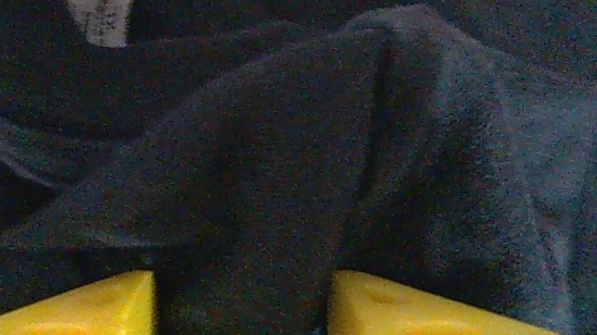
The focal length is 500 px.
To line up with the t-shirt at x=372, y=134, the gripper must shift right.
